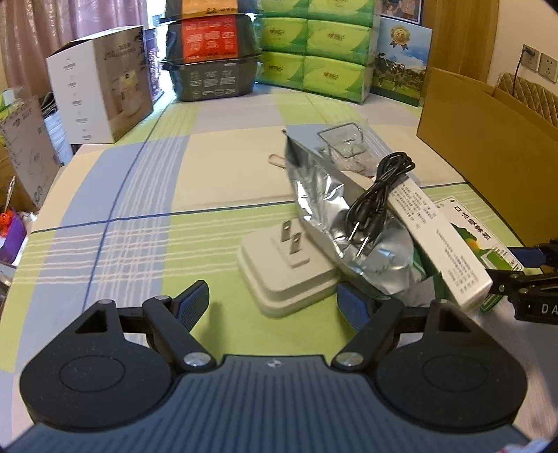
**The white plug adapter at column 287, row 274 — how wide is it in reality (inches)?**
2.1

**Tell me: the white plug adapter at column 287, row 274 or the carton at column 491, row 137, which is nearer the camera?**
white plug adapter

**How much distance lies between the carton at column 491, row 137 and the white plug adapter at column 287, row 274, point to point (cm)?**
31.2

